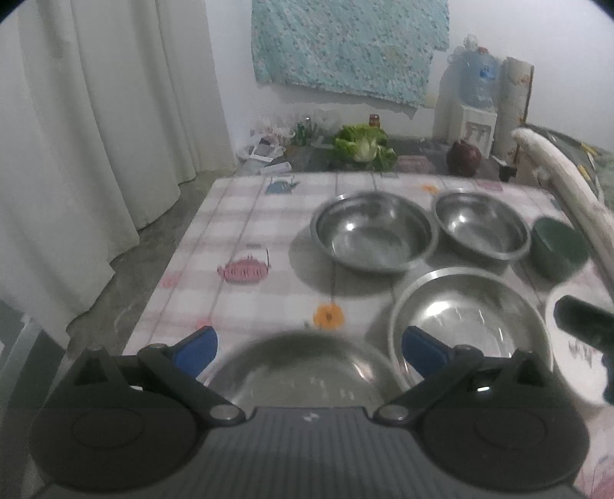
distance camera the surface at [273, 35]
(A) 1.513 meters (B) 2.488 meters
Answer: (A) 1.513 meters
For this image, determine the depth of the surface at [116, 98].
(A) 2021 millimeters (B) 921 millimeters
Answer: (B) 921 millimeters
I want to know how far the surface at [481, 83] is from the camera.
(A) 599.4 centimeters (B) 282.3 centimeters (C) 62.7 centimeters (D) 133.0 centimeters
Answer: (D) 133.0 centimeters
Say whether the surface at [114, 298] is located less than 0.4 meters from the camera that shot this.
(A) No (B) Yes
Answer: (A) No
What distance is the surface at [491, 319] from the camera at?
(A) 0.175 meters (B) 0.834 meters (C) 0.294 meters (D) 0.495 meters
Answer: (C) 0.294 meters
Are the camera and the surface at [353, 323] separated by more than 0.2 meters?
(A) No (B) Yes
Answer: (B) Yes
